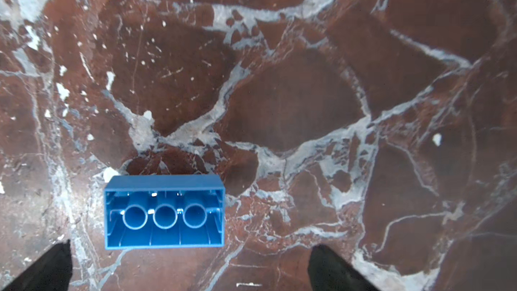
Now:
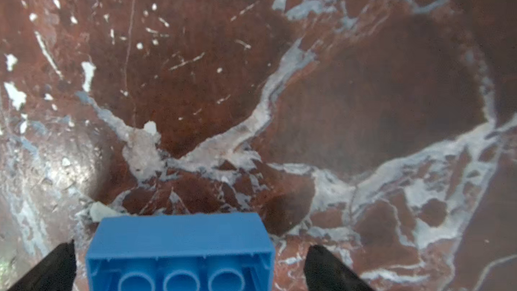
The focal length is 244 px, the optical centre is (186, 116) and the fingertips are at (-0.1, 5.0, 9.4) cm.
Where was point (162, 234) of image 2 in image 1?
[153, 182]
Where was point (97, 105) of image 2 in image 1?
[114, 99]
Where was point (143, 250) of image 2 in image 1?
[141, 187]
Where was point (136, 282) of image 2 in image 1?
[135, 212]
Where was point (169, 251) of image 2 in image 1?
[158, 188]
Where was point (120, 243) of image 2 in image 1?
[126, 183]
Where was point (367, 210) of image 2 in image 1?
[295, 178]
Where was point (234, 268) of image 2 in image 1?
[200, 203]
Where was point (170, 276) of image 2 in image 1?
[157, 208]
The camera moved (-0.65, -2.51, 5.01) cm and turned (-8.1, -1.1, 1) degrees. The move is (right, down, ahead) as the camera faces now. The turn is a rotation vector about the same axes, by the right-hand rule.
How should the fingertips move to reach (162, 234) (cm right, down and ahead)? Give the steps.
Match in image 1: (153, 182)
Lens distortion: small
Without the rotation = (153, 182) rotated by (8.1, 1.1, -1) degrees = (159, 147)
Shift in y = 147 - 234 = -87 px
Pixels from centre = 147 - 116 = 31 px
Depth = (focal length * move down - pixels from centre * move ahead) / shift = (244 * (-2.51) - 31 * 5.01) / (-87) = (-612.44 - 155.31) / (-87) = -767.75 / (-87) = 8.8 cm
Right of the camera: about -0.9 cm
Down from the camera: about 4.0 cm
From the fingertips = (right, down, depth) - fingertips = (-0.9, 4.0, 8.8) - (-0.1, 5.0, 9.4) = (-0.8, -1.0, -0.6) cm
Between the fingers? maybe
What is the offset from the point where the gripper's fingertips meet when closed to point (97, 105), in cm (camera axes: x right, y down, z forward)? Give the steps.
Match in image 1: (114, 99)
Lens distortion: small
Without the rotation = (114, 99) rotated by (8.1, 1.1, -1) degrees = (117, 65)
Shift in y = 65 - 105 = -40 px
Pixels from centre = 65 - 116 = -51 px
Depth = (focal length * move down - pixels from centre * move ahead) / shift = (244 * (-2.51) - (-51) * 5.01) / (-40) = (-612.44 - (-255.51)) / (-40) = -356.93 / (-40) = 8.9 cm
Right of the camera = (x - centre x) * depth / focal length = (97 - 186) * 8.9 / 244 = -3.2 cm
Down from the camera = (y - centre y) * depth / focal length = (105 - 116) * 8.9 / 244 = -0.4 cm
From the fingertips = (right, down, depth) - fingertips = (-3.2, -0.4, 8.9) - (-0.1, 5.0, 9.4) = (-3.1, -5.4, -0.5) cm
Between the fingers? no
